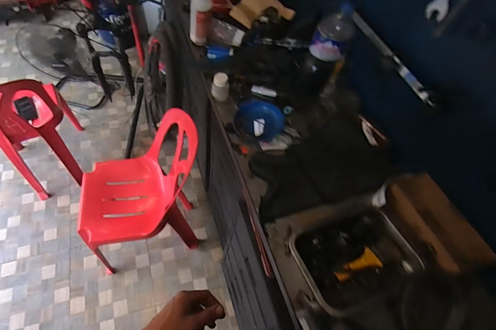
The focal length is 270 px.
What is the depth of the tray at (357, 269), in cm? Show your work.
Opposite edges: (307, 284), (401, 234)
Real size ~ 23.5 cm
Size in pixels = sqrt((401 - 307)**2 + (284 - 234)**2) = 106 px
Distance = focal length * real size / size in pixels = 270 * 23.5 / 106 = 59.9 cm
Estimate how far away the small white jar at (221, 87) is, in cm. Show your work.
Opposite edges: (221, 72), (219, 101)
Real size ~ 9.0 cm
Size in pixels = sqrt((221 - 219)**2 + (101 - 72)**2) = 29 px
Distance = focal length * real size / size in pixels = 270 * 9.0 / 29 = 83.8 cm
